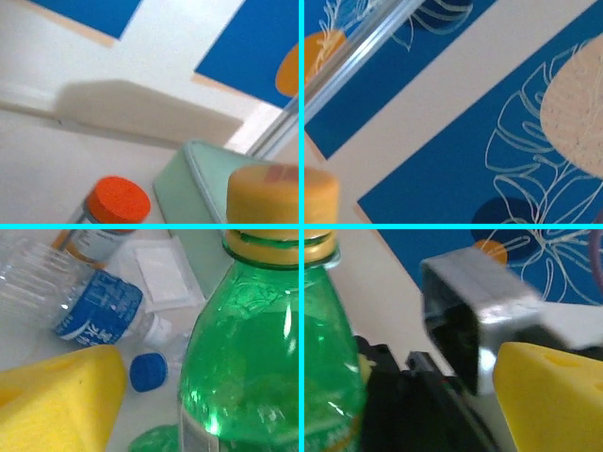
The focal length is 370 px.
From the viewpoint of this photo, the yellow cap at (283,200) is 3 inches away.
